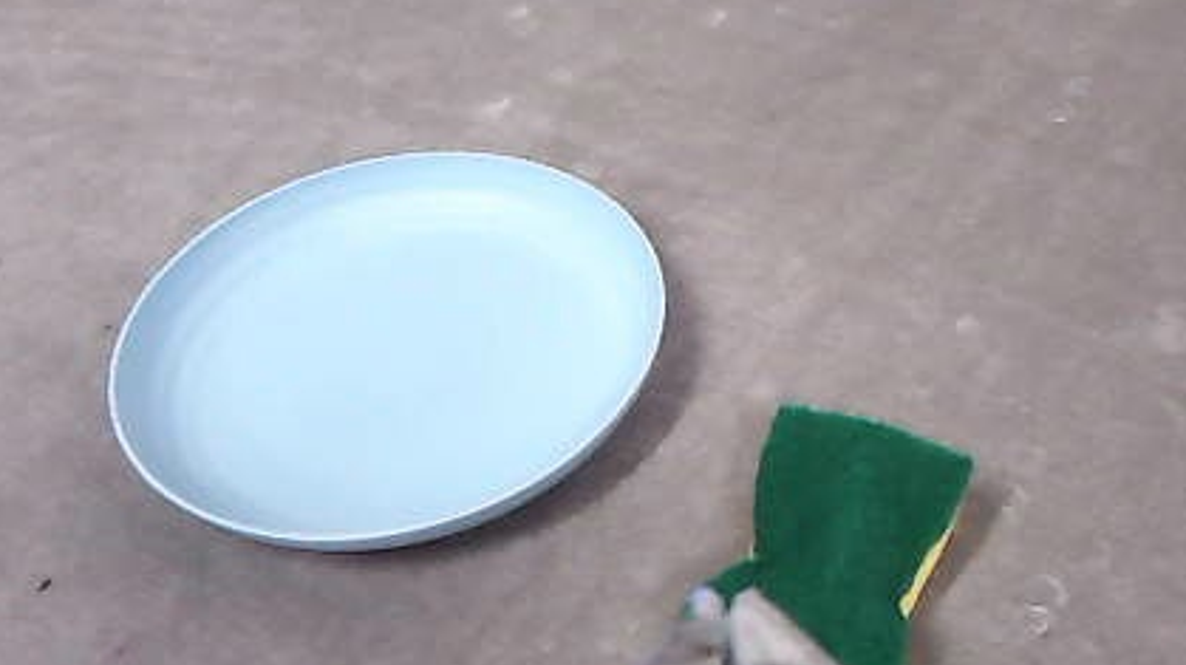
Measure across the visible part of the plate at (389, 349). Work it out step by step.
Physical size ≈ 20.0 cm
Edge pixels: (112, 406), (664, 296)
Size in pixels = √((664 - 112)² + (406 - 296)²) = 563 px
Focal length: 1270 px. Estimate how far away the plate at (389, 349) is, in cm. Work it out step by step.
Distance = focal length × physical size / size in pixels = 1270 × 20.0 / 563 = 45.1 cm
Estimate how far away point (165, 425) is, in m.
0.457
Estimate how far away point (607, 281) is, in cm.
49.2
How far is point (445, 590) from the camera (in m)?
0.420
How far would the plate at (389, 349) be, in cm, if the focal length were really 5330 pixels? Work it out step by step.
Distance = focal length × physical size / size in pixels = 5330 × 20.0 / 563 = 189.3 cm
